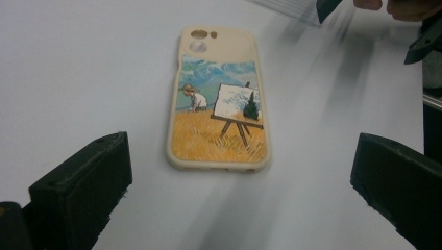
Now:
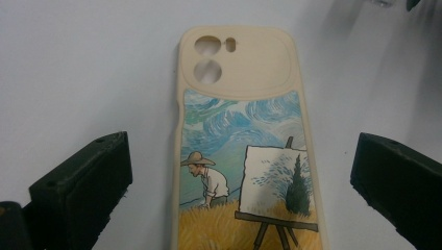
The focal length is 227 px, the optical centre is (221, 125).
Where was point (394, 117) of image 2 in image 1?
[318, 83]
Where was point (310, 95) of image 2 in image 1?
[264, 68]
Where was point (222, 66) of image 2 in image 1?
[207, 44]
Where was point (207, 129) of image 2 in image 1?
[196, 74]
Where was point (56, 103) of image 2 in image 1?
[97, 59]
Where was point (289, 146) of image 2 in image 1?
[247, 86]
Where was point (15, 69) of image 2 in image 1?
[71, 40]
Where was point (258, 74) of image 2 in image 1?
[230, 50]
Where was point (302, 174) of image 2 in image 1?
[255, 100]
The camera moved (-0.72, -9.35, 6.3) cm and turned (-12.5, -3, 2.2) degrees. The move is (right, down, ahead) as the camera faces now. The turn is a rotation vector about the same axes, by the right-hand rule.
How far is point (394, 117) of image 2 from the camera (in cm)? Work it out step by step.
Match in image 1: (318, 83)
Lens distortion: small
Without the rotation = (318, 83) rotated by (12.5, 3, -2.2) degrees = (337, 22)
Parallax in y = 22 - 117 = -95 px
Pixels from centre = 22 - 125 = -103 px
Depth = (focal length * move down - pixels from centre * move ahead) / parallax = (227 * (-9.35) - (-103) * 6.3) / (-95) = (-2122.45 - (-648.9)) / (-95) = -1473.55 / (-95) = 15.5 cm
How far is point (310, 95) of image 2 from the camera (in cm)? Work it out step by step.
Match in image 1: (264, 68)
Lens distortion: small
Without the rotation = (264, 68) rotated by (12.5, 3, -2.2) degrees = (277, 8)
Parallax in y = 8 - 95 = -87 px
Pixels from centre = 8 - 125 = -117 px
Depth = (focal length * move down - pixels from centre * move ahead) / parallax = (227 * (-9.35) - (-117) * 6.3) / (-87) = (-2122.45 - (-737.1)) / (-87) = -1385.35 / (-87) = 15.9 cm
